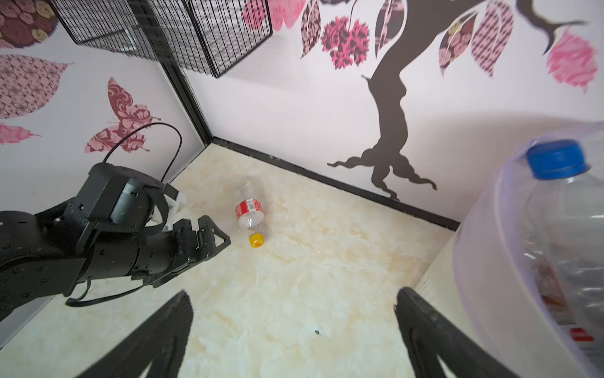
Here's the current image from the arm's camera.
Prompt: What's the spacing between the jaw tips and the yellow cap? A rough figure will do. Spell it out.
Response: Three hundred sixty-nine millimetres

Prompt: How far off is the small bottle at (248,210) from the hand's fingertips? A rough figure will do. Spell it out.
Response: Three hundred ninety-two millimetres

